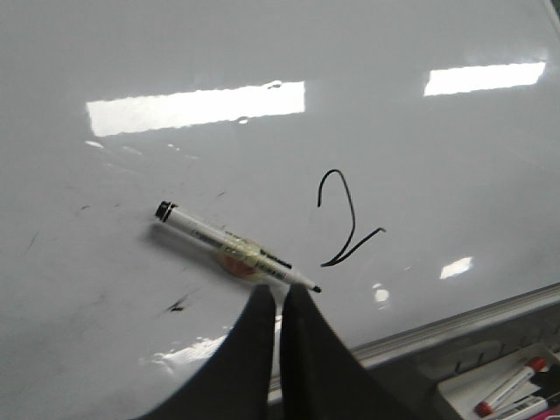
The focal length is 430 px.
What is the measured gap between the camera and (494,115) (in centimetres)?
49.8

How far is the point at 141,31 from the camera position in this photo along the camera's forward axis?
36.7cm

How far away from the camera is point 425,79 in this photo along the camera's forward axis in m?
0.48

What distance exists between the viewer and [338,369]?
0.07 m

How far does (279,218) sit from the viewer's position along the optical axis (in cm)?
35.4

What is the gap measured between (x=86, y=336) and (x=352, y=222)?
0.22 meters

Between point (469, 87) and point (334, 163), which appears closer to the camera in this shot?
point (334, 163)

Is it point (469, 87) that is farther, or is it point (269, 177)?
point (469, 87)

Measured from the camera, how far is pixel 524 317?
41.9 centimetres

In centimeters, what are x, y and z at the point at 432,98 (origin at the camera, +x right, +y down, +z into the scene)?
(16.5, -10.2, 47.1)

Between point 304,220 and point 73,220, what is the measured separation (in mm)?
174

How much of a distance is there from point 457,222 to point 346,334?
167 mm

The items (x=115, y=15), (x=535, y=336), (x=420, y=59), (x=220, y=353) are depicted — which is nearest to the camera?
(x=220, y=353)

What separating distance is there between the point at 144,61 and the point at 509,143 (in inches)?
15.60

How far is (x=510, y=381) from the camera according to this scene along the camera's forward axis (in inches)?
21.20

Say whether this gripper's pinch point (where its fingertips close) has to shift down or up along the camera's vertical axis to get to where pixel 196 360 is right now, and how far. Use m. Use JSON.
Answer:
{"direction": "down", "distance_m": 0.081}

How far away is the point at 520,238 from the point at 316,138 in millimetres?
238

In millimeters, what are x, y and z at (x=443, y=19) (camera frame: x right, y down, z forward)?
(195, -207, 521)

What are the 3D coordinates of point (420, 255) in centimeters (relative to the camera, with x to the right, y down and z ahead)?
(12.7, 5.7, 39.2)

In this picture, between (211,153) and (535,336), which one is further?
(535,336)

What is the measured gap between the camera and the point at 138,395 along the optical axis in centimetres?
27.5

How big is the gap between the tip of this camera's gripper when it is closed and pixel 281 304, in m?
0.02

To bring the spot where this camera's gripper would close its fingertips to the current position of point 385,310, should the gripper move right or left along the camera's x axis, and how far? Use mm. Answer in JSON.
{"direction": "right", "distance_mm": 88}

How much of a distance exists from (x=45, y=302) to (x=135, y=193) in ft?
0.30

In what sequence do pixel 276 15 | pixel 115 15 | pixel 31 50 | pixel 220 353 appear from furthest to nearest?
pixel 276 15 → pixel 115 15 → pixel 31 50 → pixel 220 353

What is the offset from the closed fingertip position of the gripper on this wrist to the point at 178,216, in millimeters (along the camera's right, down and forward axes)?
(-74, -16, 195)

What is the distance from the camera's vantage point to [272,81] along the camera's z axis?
40.1 centimetres
